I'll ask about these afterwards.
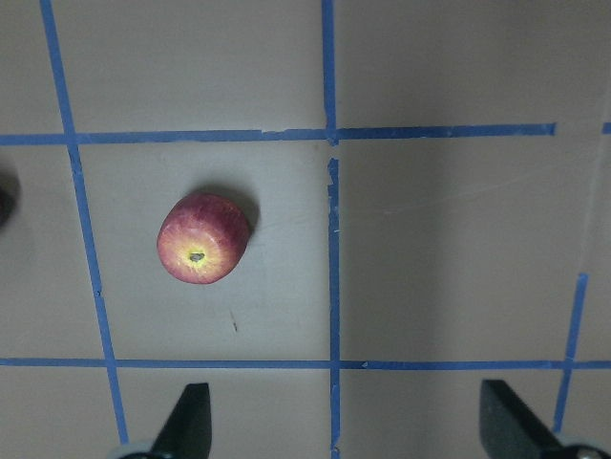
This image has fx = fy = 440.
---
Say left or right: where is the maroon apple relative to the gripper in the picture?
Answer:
Left.
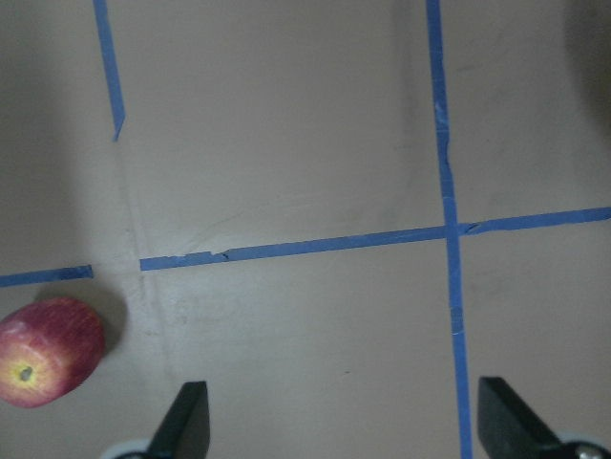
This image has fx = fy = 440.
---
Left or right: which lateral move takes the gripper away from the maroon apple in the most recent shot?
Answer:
Right.
